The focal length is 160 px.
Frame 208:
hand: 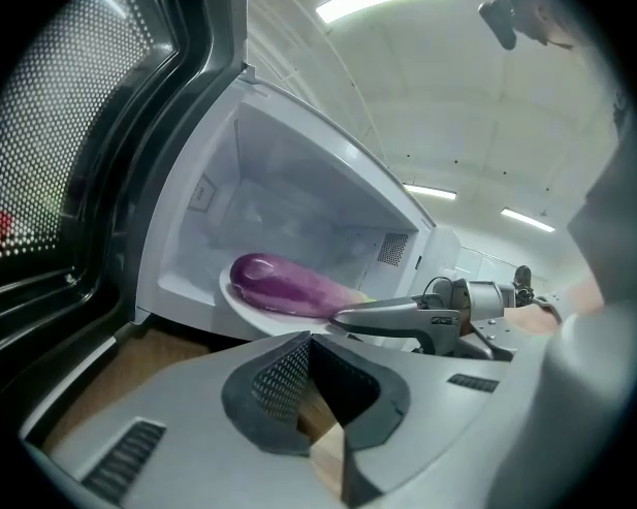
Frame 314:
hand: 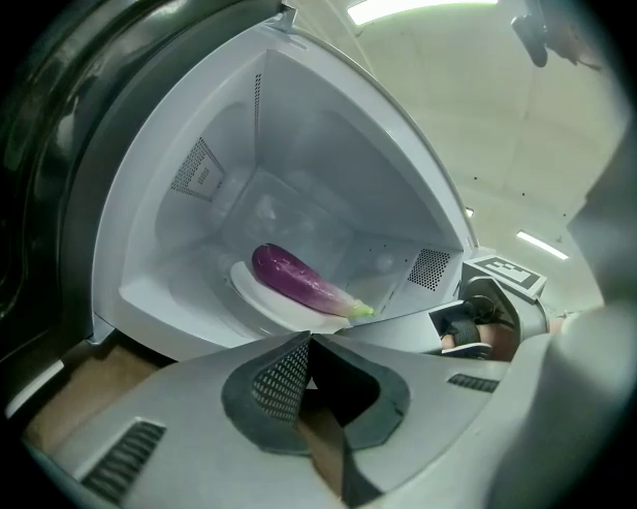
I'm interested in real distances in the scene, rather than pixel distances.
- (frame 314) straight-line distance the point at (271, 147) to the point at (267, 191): 11.7 centimeters
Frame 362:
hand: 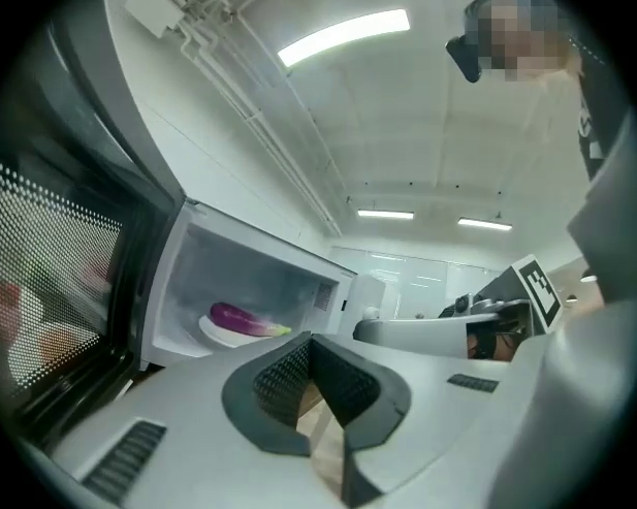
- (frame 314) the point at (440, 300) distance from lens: 16.2 centimeters
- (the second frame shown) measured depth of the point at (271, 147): 18.9 centimeters
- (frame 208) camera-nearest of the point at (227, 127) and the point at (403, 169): The point at (227, 127)
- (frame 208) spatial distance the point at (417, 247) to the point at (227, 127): 28.2 centimeters
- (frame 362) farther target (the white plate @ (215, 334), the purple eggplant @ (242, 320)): The purple eggplant
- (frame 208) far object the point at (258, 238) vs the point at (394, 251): The point at (258, 238)
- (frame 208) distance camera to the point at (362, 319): 12.7 centimeters
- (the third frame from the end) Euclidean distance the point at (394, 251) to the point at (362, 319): 15.9 centimeters
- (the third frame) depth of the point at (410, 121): 190.8 centimeters
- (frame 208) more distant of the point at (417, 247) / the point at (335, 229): The point at (335, 229)
